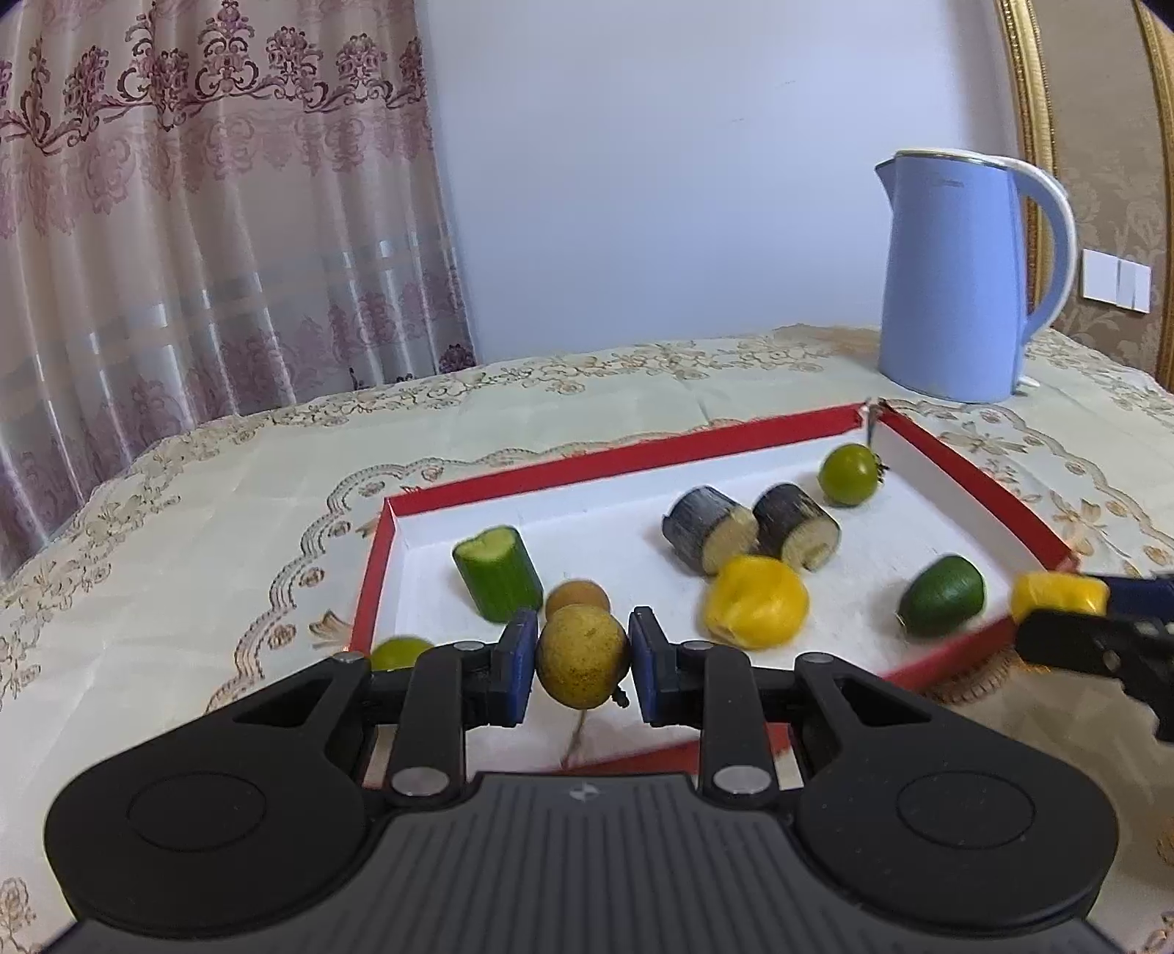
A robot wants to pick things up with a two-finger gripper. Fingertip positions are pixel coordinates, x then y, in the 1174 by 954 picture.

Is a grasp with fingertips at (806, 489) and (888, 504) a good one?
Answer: Yes

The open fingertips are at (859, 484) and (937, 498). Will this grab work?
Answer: No

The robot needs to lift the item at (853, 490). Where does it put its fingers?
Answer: [[807, 489], [888, 501]]

